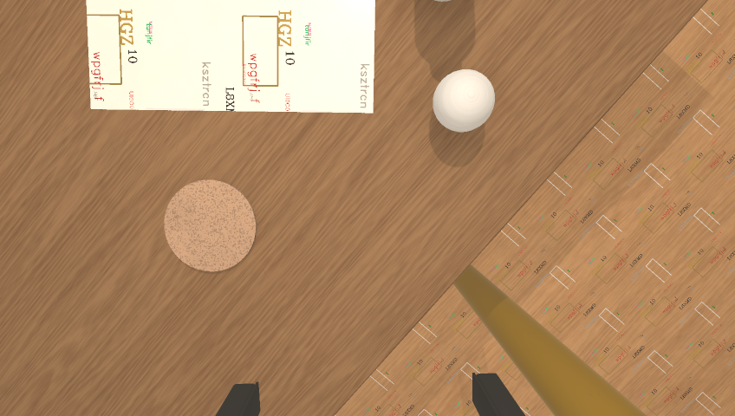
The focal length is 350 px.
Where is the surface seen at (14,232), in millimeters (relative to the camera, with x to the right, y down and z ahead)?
(-384, 27, 378)

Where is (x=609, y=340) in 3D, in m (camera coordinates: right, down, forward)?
(0.909, 0.496, 1.305)

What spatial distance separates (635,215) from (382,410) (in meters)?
1.193

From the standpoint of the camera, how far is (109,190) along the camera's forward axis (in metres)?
0.372

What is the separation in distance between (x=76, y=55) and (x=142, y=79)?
0.239 ft

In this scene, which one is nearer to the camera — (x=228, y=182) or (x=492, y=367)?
(x=228, y=182)

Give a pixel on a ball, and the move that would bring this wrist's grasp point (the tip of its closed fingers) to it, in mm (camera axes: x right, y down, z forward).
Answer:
[464, 100], offset (85, -154, 189)

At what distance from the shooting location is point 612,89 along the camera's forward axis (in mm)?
354

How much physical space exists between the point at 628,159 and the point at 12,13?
158.6 centimetres

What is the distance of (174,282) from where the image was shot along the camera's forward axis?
378mm

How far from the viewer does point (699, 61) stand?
1.223m

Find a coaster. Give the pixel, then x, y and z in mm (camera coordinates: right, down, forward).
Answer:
(210, 225), at (-167, 19, 369)

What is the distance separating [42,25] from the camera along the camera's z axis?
0.361m

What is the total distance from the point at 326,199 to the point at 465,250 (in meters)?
0.157

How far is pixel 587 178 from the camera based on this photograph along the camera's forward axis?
1.262 m

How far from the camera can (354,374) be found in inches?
15.04

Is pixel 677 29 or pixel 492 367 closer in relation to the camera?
pixel 677 29

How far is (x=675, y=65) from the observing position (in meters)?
1.226
